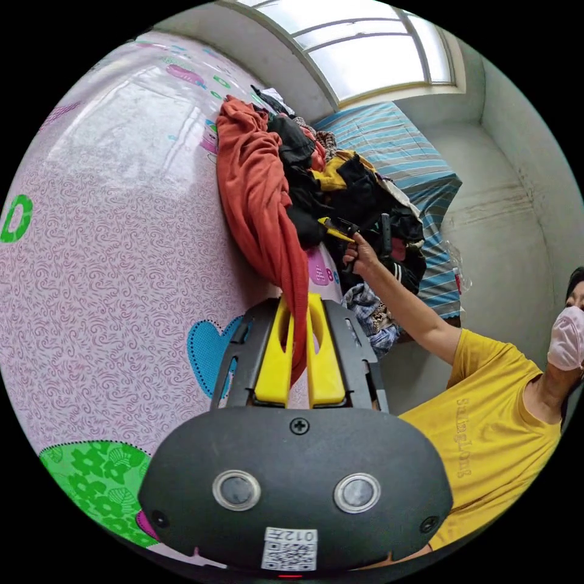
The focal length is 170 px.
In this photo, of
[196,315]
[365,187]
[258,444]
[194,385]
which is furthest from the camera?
[365,187]

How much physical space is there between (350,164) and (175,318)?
4.237 ft

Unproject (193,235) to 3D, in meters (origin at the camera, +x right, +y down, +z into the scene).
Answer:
(-0.122, -0.074, 0.181)

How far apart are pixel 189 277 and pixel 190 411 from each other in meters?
0.136

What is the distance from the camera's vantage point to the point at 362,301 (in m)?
0.723

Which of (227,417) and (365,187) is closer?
(227,417)

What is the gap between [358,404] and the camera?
0.057m

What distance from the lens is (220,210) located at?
227 mm

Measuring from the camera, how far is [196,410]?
12.2 cm

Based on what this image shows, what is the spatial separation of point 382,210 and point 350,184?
11.32 inches

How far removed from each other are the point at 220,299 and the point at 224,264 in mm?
50

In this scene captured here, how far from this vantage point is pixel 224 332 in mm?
186

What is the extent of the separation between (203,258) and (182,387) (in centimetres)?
14.4

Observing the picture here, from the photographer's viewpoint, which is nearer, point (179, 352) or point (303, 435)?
point (303, 435)

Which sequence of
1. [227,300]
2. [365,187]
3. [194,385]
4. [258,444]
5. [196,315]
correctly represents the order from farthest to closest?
[365,187] > [227,300] > [196,315] > [194,385] > [258,444]

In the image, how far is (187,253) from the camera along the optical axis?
0.169 metres

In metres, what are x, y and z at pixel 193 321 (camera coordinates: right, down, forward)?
(-0.103, 0.026, 0.157)

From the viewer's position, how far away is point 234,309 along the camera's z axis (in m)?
0.209

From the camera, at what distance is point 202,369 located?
0.487ft

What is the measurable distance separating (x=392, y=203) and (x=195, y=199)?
4.284 feet

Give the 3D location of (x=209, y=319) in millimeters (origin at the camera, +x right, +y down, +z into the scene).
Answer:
(-92, 25, 175)

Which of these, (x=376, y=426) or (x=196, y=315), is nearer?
(x=376, y=426)

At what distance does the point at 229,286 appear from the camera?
0.691 ft
